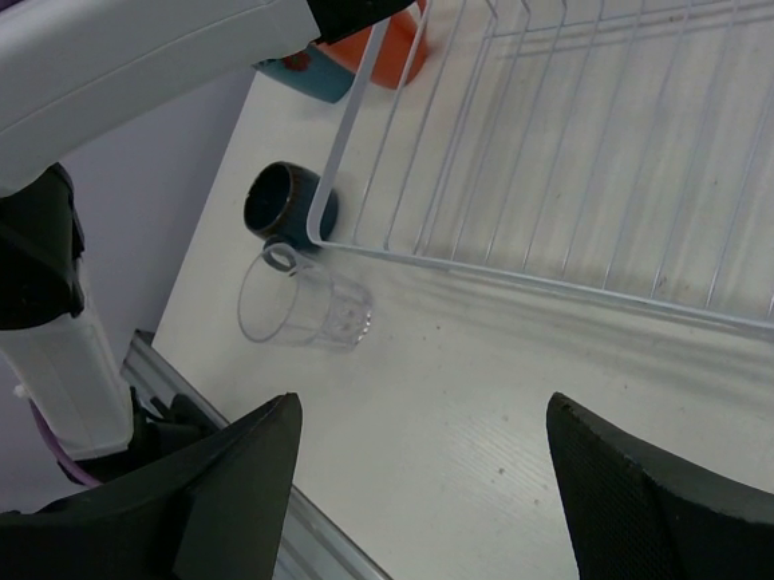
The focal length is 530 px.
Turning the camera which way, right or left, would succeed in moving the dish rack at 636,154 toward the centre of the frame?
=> right
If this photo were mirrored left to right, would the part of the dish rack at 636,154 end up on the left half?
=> yes
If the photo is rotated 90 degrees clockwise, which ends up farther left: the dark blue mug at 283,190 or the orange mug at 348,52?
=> the dark blue mug
